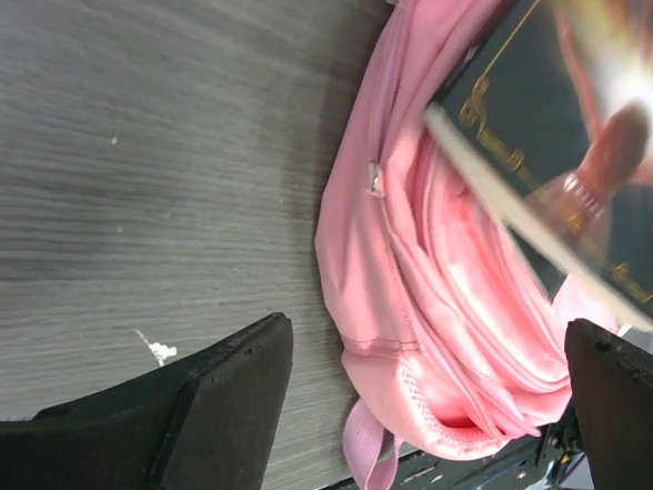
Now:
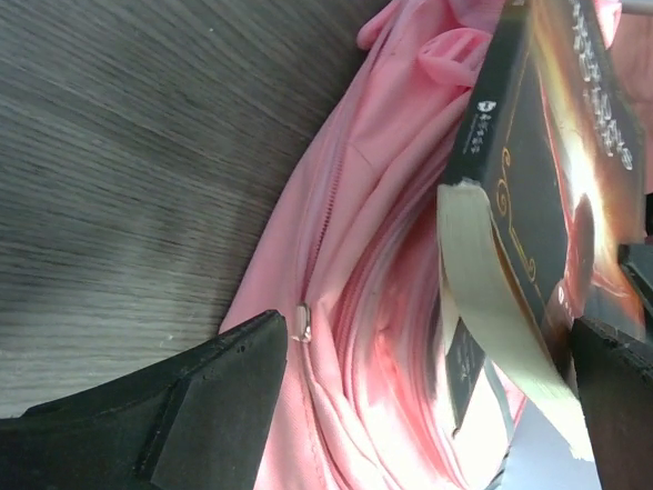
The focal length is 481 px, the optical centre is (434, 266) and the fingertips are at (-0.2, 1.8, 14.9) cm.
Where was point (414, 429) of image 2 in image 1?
[504, 296]
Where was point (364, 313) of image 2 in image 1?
[436, 174]
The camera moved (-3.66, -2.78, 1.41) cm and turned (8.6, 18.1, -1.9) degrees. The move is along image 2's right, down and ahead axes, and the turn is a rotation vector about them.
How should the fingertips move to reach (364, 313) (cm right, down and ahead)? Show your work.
Same point in image 1: (436, 174)
Lens distortion: small
Corrected for the turn = (436, 174) rotated by (-8.6, -18.1, 1.9) degrees = (282, 243)
Disparity in x = 282 - 364 = -82 px
Pixels from centre = 282 - 434 = -152 px
Depth = (focal length · move right - pixels from centre · move ahead) / disparity = (481 · (-3.66) - (-152) · 1.41) / (-82) = (-1760.46 - (-214.32)) / (-82) = -1546.14 / (-82) = 18.9 cm
Right of the camera = (x - centre x) · depth / focal length = (364 - 434) · 18.9 / 481 = -2.8 cm
Down from the camera = (y - centre y) · depth / focal length = (313 - 266) · 18.9 / 481 = 1.8 cm
Offset = (right, down, depth) - fingertips = (-2.8, 1.8, 18.9) - (-0.2, 1.8, 14.9) = (-2.6, 0.0, 4.0) cm
Between the fingers? no
